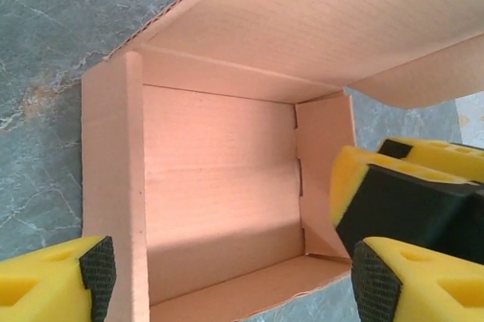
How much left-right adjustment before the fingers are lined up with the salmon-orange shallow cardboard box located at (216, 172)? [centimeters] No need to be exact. To be in line with the salmon-orange shallow cardboard box located at (216, 172), the fingertips should slide 1 cm left.
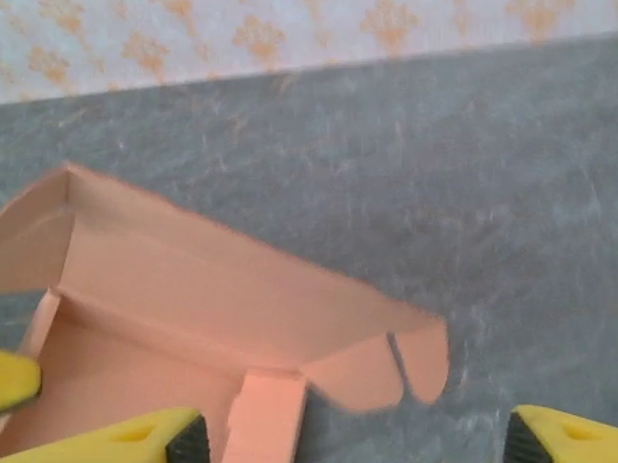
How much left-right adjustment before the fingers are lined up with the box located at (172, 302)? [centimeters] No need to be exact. To be in line with the box located at (172, 302), the fingertips should slide 10 cm left.
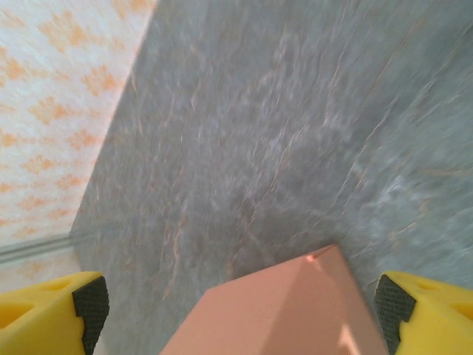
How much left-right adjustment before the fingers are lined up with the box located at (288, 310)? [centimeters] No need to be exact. To be in line with the box located at (288, 310), the fingertips should slide 3 cm right.
